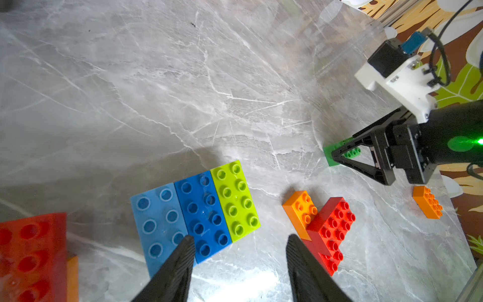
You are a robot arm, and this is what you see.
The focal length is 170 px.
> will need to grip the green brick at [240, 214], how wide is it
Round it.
~3 cm.
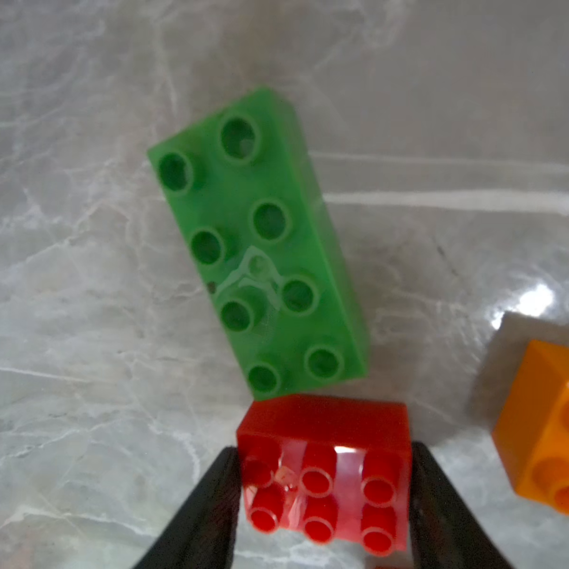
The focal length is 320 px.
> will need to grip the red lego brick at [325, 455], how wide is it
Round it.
~5 cm.
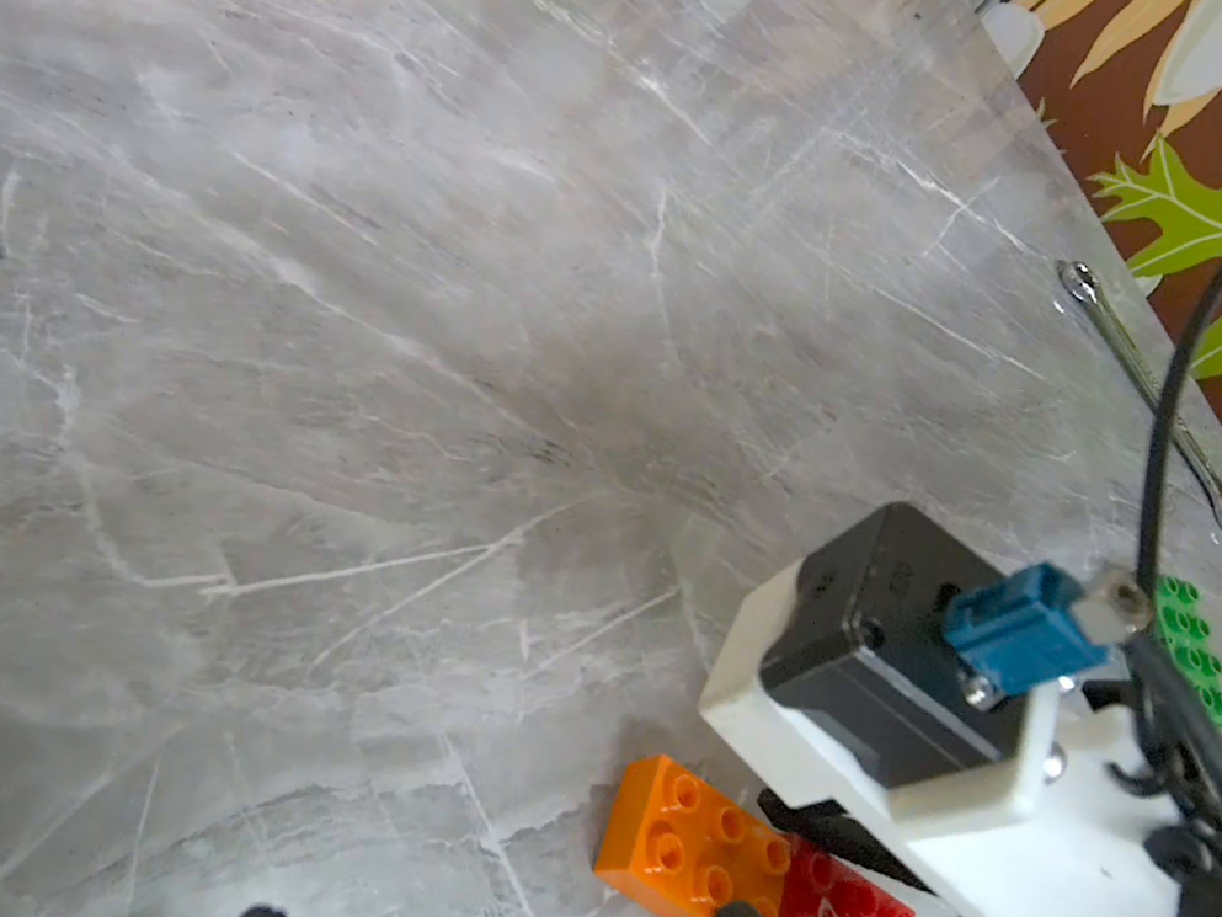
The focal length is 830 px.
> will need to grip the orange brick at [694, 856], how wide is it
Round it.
~3 cm.
